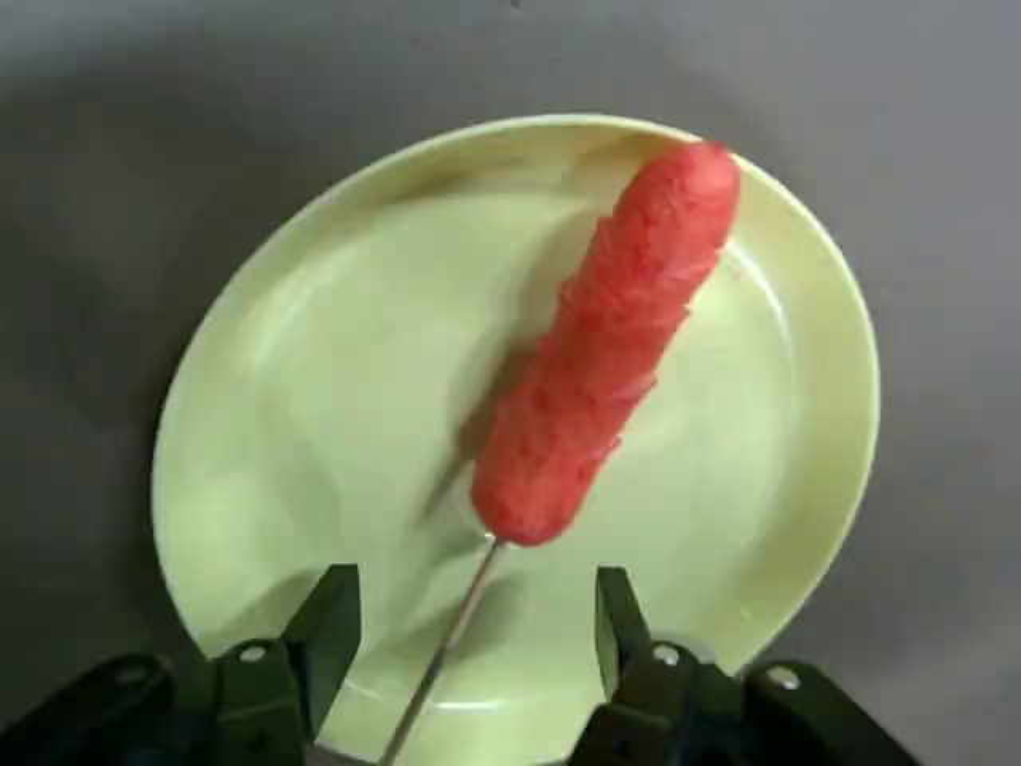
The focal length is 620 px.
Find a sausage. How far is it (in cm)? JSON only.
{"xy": [616, 342], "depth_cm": 12.1}
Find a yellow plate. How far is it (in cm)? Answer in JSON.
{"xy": [319, 446], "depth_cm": 14.5}
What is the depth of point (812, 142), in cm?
15.4
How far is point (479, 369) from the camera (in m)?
0.15
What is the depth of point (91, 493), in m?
0.14
